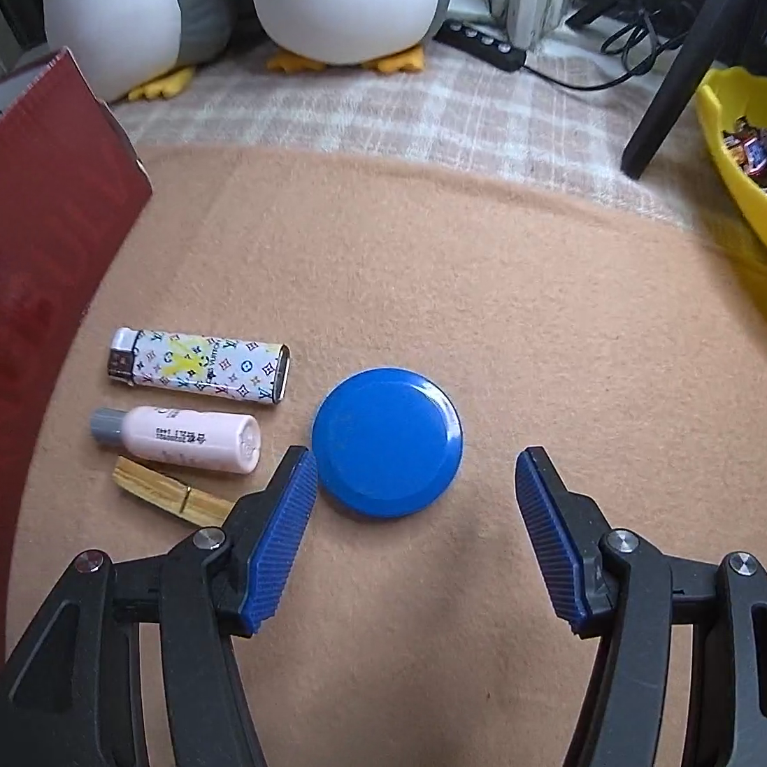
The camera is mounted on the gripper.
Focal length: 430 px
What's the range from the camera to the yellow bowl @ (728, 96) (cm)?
18.3 centimeters
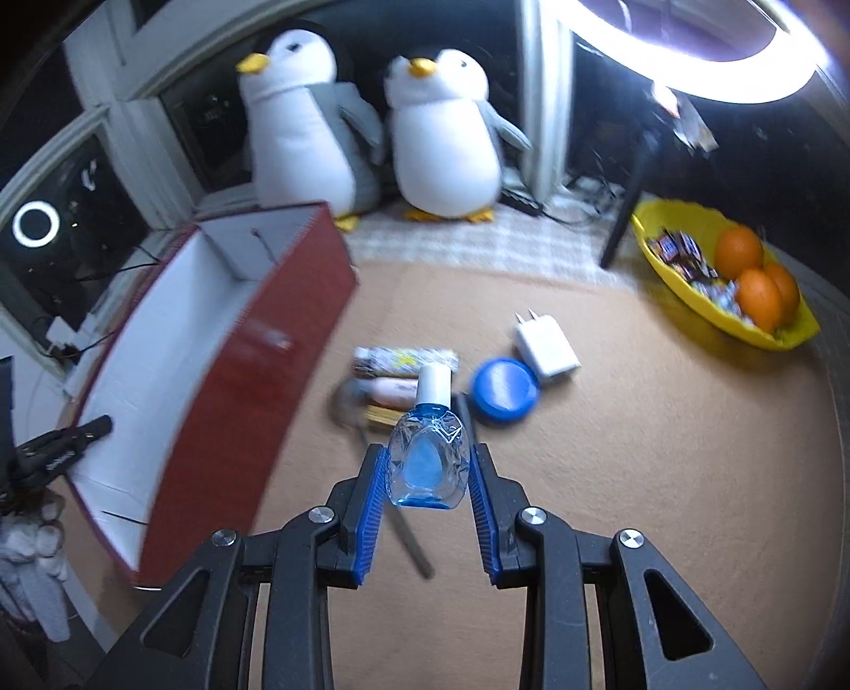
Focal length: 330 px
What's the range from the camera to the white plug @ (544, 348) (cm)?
23.3 centimeters
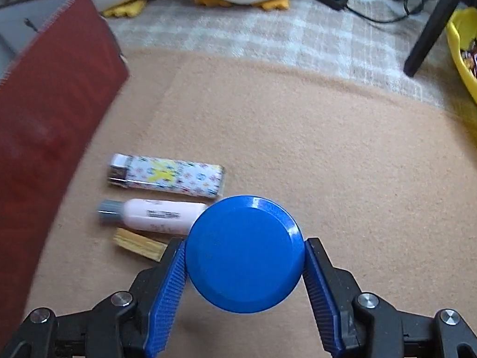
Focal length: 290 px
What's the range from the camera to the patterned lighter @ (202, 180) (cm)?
18.1 centimeters
